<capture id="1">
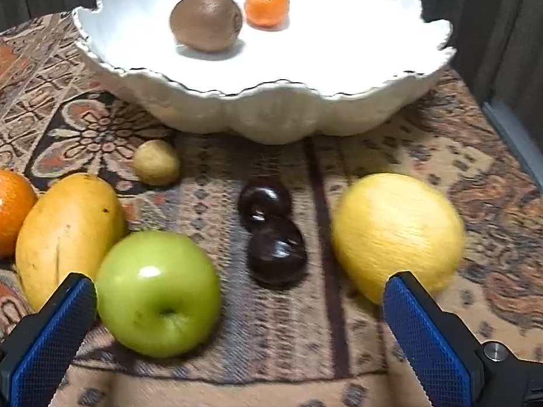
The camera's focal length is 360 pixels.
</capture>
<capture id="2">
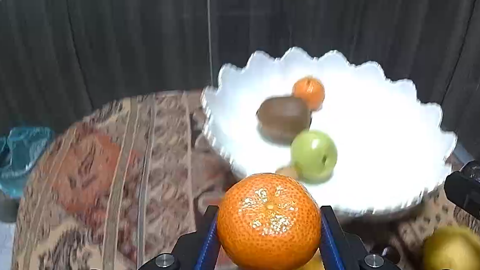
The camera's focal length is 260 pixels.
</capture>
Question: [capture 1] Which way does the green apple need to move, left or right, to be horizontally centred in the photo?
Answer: right

